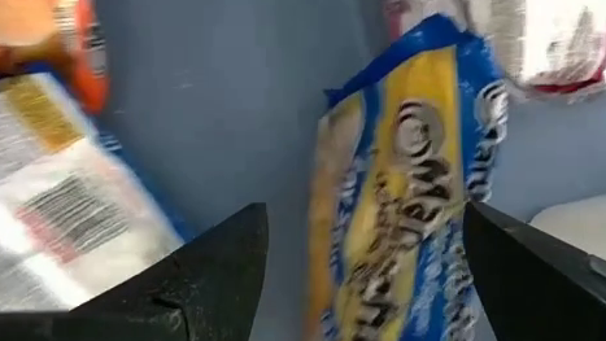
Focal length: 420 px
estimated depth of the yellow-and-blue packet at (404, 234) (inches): 5.0
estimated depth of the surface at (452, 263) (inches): 4.5
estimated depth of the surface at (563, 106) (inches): 9.2
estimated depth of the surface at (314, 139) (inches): 8.5
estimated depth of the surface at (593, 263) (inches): 2.8
